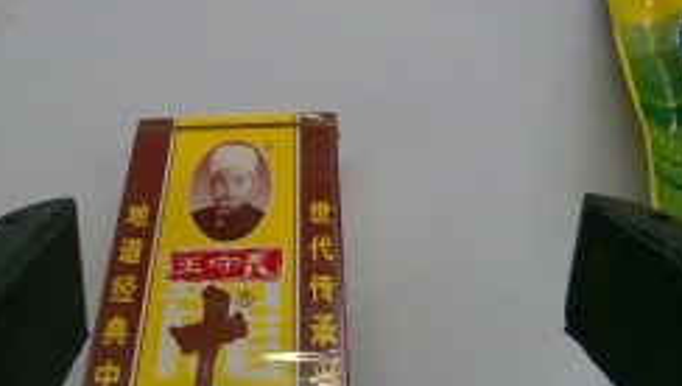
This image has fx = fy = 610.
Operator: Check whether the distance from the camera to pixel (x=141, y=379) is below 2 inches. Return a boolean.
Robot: False
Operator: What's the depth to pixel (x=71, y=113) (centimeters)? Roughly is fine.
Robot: Roughly 21 centimeters from the viewpoint.
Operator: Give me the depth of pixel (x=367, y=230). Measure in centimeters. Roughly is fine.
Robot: 18 centimeters, roughly.
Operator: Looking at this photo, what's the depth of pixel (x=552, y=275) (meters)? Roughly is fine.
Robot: I'd estimate 0.17 meters.
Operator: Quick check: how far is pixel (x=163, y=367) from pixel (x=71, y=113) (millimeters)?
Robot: I'd say 118 millimeters.
